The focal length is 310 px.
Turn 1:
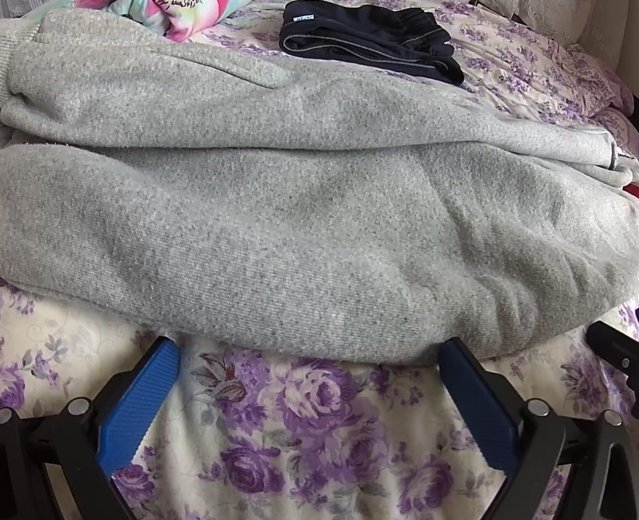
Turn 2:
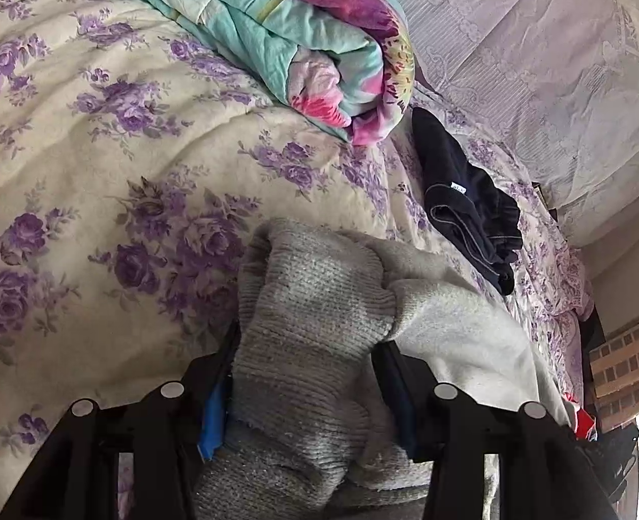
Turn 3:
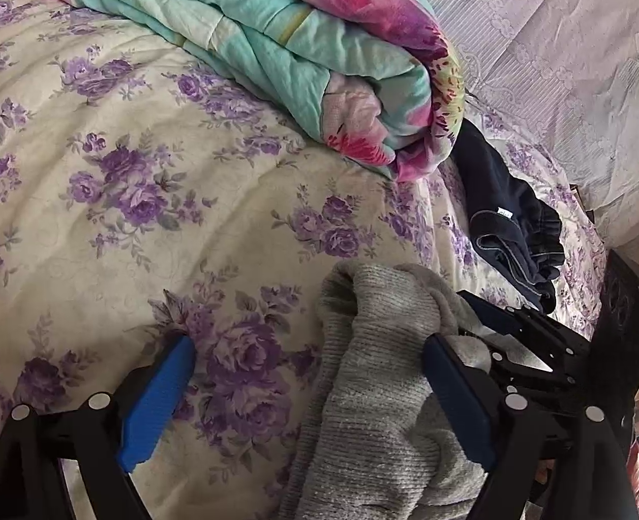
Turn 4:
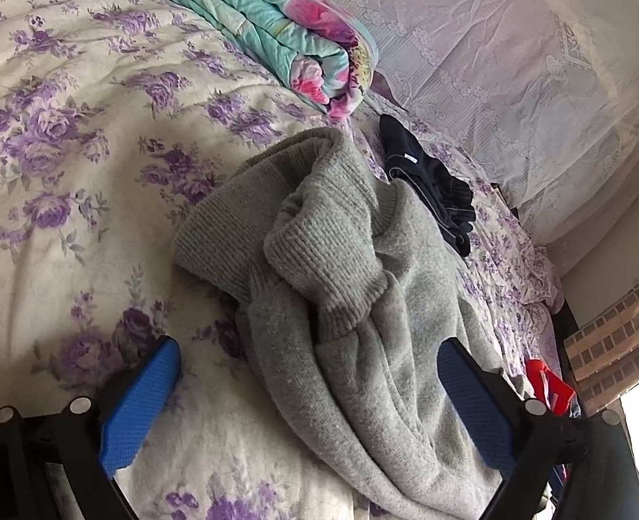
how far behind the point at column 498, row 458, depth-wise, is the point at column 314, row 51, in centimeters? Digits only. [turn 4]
25.8
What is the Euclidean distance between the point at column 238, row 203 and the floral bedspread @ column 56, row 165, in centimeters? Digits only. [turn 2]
8.8
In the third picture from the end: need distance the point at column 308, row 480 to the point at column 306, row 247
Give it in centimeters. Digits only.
7.8
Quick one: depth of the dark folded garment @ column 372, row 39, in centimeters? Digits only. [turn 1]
30.9
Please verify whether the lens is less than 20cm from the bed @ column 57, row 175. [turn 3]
Yep.
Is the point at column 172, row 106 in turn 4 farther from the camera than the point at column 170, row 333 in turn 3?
Yep.
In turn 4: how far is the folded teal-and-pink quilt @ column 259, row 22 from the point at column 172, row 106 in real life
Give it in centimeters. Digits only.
23.2
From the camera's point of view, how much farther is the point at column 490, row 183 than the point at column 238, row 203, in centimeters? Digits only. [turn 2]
29.8
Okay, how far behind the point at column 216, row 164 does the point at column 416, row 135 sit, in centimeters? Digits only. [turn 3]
5.7
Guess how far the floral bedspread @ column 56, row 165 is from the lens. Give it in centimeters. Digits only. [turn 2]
8.6
